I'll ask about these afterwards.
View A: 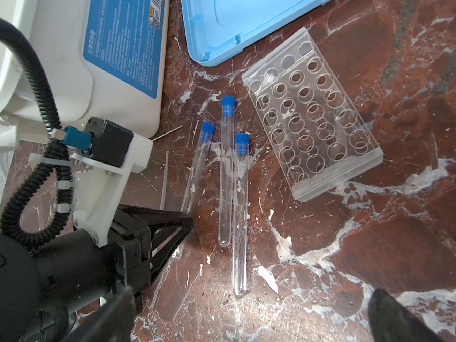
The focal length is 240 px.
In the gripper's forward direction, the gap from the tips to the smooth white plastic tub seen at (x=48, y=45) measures 177 millimetres.
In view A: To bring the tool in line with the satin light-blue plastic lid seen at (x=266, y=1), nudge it right.
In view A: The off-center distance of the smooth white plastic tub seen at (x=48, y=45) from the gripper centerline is 178 millimetres to the left.
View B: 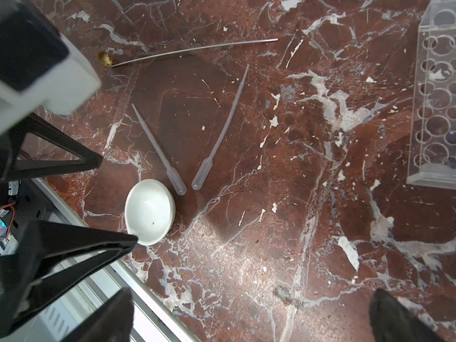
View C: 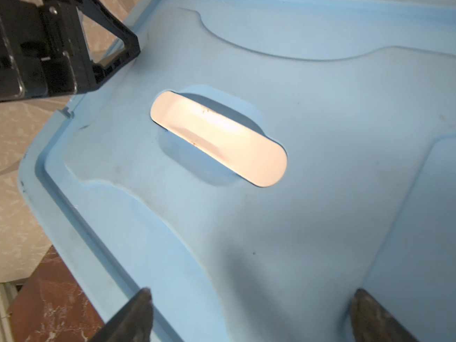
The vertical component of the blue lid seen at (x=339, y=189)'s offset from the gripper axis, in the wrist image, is 24 millimetres up.
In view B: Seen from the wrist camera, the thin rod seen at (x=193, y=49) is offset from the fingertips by 62 millimetres to the left.
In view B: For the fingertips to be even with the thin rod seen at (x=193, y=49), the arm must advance 251 millimetres.
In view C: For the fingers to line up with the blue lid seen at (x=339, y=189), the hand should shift 47 millimetres to the right.
